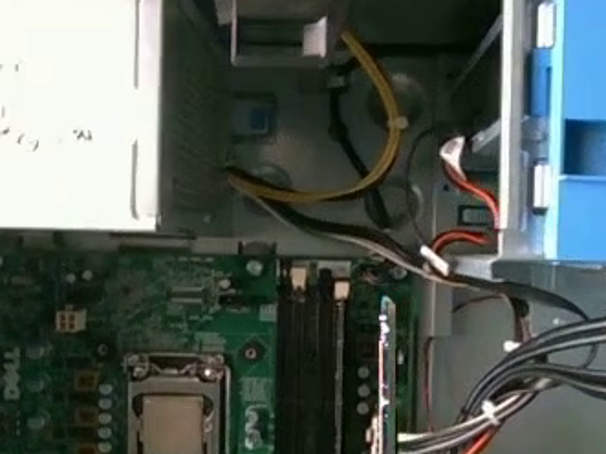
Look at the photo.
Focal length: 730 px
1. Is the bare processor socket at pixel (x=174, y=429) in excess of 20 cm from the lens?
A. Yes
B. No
A.
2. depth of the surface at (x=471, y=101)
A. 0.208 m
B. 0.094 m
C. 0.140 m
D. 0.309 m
D.
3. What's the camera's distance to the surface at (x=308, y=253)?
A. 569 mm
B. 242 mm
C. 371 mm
C.
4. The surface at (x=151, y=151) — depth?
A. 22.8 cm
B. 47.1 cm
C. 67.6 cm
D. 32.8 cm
A.
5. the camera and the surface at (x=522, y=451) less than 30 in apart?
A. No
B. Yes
B.
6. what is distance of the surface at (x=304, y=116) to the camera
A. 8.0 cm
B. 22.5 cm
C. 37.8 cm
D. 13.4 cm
C.
